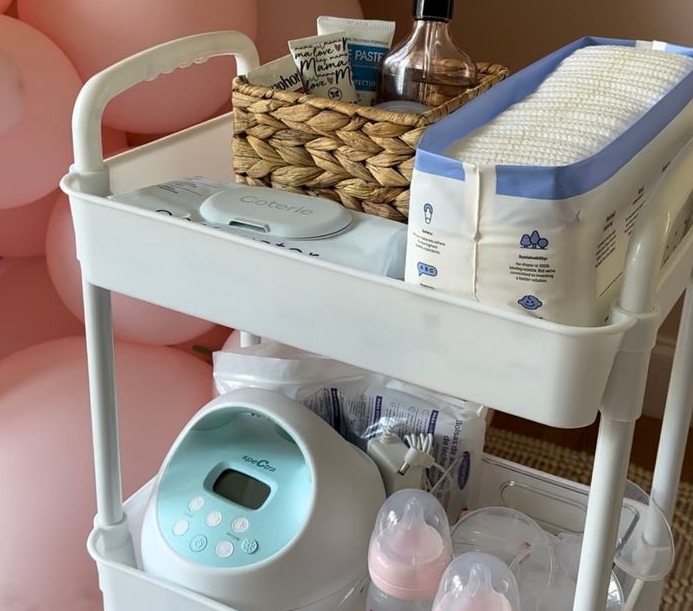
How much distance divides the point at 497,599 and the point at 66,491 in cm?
53

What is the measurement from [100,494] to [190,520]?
97mm

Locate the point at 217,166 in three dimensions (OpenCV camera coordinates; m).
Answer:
(-0.11, -0.12, 0.85)

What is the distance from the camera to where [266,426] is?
0.87m

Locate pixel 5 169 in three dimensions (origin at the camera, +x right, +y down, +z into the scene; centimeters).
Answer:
(-36, -14, 101)

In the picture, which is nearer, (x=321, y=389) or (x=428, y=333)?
(x=428, y=333)

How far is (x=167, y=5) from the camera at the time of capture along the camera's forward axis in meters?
1.00

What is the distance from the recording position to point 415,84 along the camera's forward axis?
2.38 feet

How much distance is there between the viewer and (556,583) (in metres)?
0.81

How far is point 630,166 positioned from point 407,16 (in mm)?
988

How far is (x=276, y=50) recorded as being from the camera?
3.86 feet

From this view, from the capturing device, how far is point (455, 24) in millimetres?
1471

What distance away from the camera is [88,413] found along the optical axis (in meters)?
1.07

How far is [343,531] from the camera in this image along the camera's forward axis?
2.56 feet

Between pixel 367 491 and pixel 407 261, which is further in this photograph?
pixel 367 491

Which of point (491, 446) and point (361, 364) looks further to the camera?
point (491, 446)

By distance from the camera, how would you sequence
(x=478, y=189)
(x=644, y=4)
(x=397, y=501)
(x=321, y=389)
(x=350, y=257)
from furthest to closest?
(x=644, y=4)
(x=321, y=389)
(x=397, y=501)
(x=350, y=257)
(x=478, y=189)

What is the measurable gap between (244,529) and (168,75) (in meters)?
0.51

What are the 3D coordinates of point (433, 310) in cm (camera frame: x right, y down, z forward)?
(5, 0, 57)

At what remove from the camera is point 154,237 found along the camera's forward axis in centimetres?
66

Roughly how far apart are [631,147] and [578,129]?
0.03 metres

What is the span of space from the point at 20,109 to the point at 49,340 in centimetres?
34

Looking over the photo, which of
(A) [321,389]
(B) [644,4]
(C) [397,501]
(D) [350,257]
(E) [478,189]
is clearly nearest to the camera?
(E) [478,189]
